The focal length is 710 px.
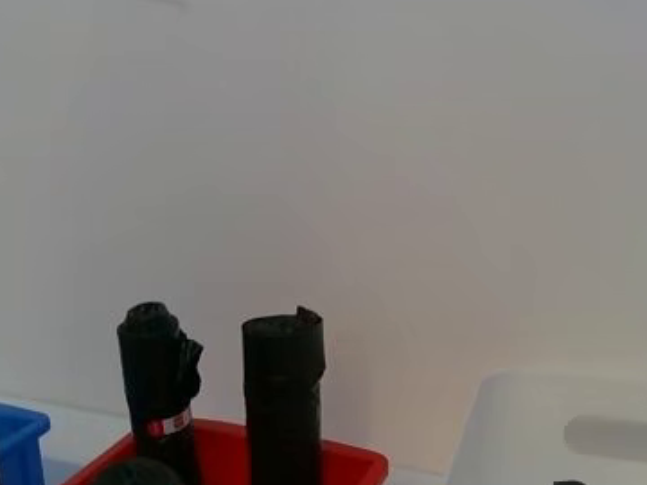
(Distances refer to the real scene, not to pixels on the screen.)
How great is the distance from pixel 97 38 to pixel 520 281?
0.37 meters

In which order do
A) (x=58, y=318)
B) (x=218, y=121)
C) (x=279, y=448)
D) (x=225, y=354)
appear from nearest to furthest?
(x=279, y=448) < (x=218, y=121) < (x=225, y=354) < (x=58, y=318)

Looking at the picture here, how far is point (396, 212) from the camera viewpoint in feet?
1.67

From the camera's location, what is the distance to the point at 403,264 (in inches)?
20.31

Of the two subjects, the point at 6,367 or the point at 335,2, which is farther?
the point at 6,367

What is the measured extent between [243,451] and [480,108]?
280mm

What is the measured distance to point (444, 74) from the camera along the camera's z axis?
1.552ft

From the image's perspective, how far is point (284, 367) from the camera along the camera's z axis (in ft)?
1.34

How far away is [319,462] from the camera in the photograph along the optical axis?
0.43 m

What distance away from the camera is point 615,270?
458 millimetres

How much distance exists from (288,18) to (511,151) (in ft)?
0.59

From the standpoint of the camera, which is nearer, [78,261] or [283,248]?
[283,248]

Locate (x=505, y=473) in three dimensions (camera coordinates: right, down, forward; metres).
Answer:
(0.125, 0.159, 0.468)

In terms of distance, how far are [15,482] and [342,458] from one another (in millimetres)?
226

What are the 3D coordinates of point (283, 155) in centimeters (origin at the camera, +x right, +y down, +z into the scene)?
(-2.9, -6.4, 53.3)

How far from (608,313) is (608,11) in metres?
0.20

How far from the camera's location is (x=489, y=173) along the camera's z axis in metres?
0.48

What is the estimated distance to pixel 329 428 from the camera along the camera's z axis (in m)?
0.57

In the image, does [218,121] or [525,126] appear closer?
[525,126]

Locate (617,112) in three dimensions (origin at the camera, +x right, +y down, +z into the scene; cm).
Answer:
(18.5, -8.2, 43.6)

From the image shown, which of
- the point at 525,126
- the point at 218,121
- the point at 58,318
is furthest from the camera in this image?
the point at 58,318

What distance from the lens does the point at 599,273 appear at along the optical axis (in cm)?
46.3

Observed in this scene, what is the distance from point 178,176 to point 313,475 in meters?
0.26
